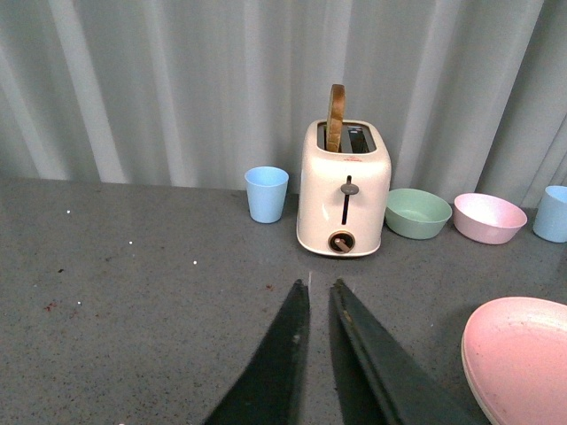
Q: distance from camera to the point at (390, 278)? Report lengths in cm. Use a full sentence.
A: Relative to the camera, the point at (390, 278) sits at a depth of 53 centimeters.
Q: Estimate how far from the lens the point at (475, 164) is. Report lengths in cm. Use a full sentence.
A: The camera depth at the point at (475, 164) is 66 centimeters.
Q: Out of the point at (87, 314) and the point at (37, 240), which one is the farther away? Use a full sentence.
A: When the point at (87, 314) and the point at (37, 240) are compared by camera distance, the farther is the point at (37, 240).
Q: Estimate how far from the lens the point at (175, 300) is. Report lengths in cm. Use a full sentence.
A: The point at (175, 300) has a depth from the camera of 48 centimeters.
Q: how far away is the point at (451, 328) from the camera in this shot
Report lengths in cm. Use a full sentence.
A: Looking through the camera, the point at (451, 328) is about 45 centimeters away.
Q: how far is the point at (390, 278) from the point at (475, 164) in real life
Report lengths in cm. Use a full sentence.
A: The vector from the point at (475, 164) to the point at (390, 278) has a length of 31 centimeters.
